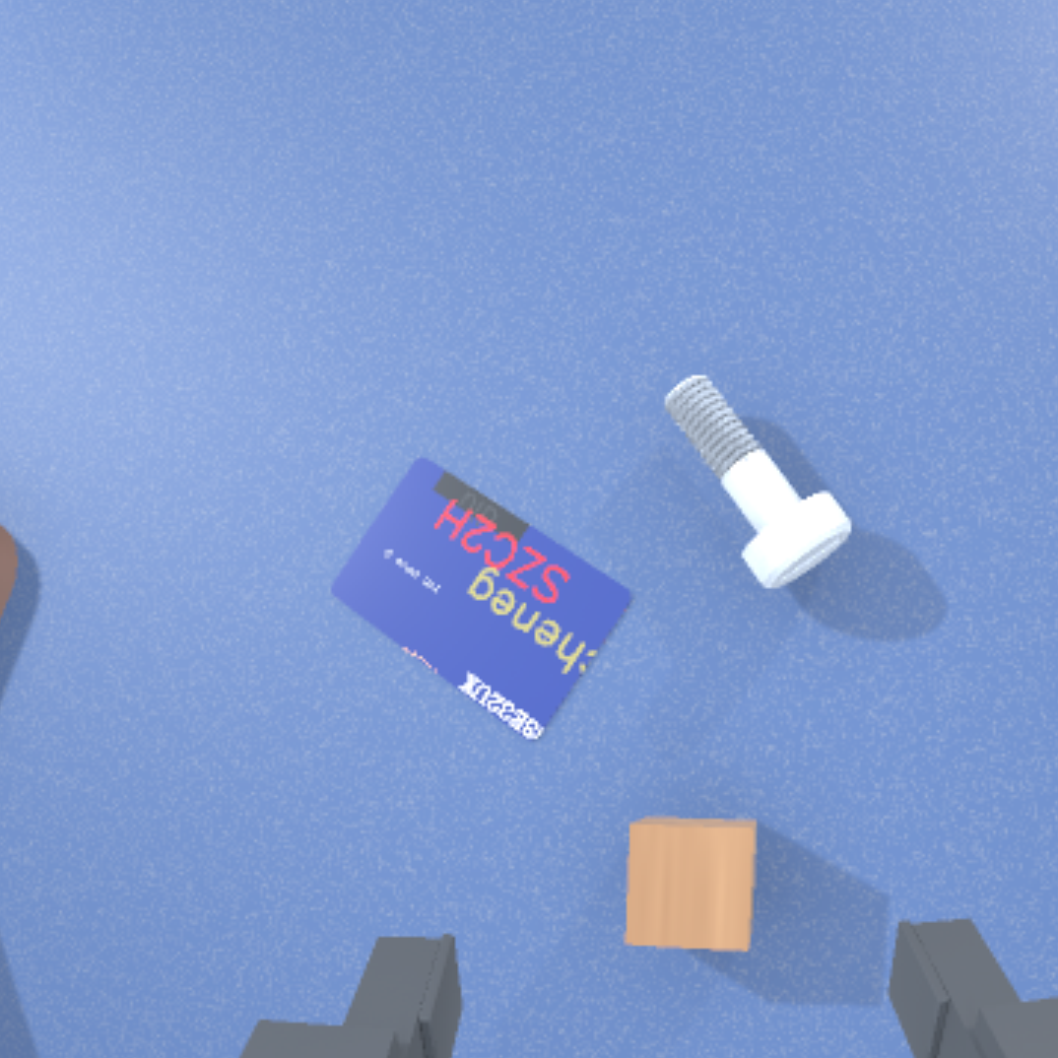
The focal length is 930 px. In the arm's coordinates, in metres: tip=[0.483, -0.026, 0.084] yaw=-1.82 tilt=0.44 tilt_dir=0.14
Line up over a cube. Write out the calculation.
Cube: pixel (690, 882)
Going straight down, the gripper lands at: (709, 909)
Error right in the picture: about -0.005 m
Error up in the picture: about 0.007 m
Picture right, in the arm's axes = (cos(yaw), sin(yaw)) = (cos(-1.82), sin(-1.82)) = (-0.247, -0.969)
Picture up, in the arm's axes = (-sin(yaw), cos(yaw)) = (0.969, -0.247)
Move = error right * picture right + error up * picture up = -0.005 * (-0.247, -0.969) + 0.007 * (0.969, -0.247) = (0.008, 0.003) m
Target = tip + move = (0.483, -0.026) + (0.008, 0.003) = (0.491, -0.023) m
Length of the move = sqrt(0.008^2 + 0.003^2) = 0.009 m
Lined up to begin with (within 0.02 m)? 0.009 < 0.02, so yes
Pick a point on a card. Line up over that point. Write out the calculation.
Card: pixel (480, 598)
Going straight down, the gripper lands at: (709, 909)
Error right in the picture: about -0.070 m
Error up in the picture: about 0.089 m
Picture right, in the arm's axes = (cos(yaw), sin(yaw)) = (cos(-1.82), sin(-1.82)) = (-0.247, -0.969)
Picture up, in the arm's axes = (-sin(yaw), cos(yaw)) = (0.969, -0.247)
Move = error right * picture right + error up * picture up = -0.070 * (-0.247, -0.969) + 0.089 * (0.969, -0.247) = (0.104, 0.046) m
Target = tip + move = (0.483, -0.026) + (0.104, 0.046) = (0.587, 0.020) m
Length of the move = sqrt(0.104^2 + 0.046^2) = 0.114 m
Lined up to begin with (within 0.02 m)? 0.114 >= 0.02, so no
